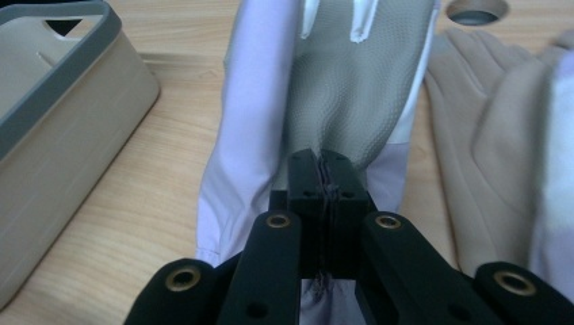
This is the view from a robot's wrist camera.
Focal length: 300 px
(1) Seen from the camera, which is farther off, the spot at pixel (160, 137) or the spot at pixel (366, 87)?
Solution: the spot at pixel (160, 137)
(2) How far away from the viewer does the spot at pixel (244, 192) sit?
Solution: about 125 millimetres
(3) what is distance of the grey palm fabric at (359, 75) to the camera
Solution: about 145 millimetres
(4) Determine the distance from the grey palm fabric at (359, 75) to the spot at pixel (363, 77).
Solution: about 3 millimetres
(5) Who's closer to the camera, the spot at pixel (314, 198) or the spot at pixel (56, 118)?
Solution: the spot at pixel (314, 198)
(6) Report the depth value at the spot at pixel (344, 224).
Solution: about 78 millimetres
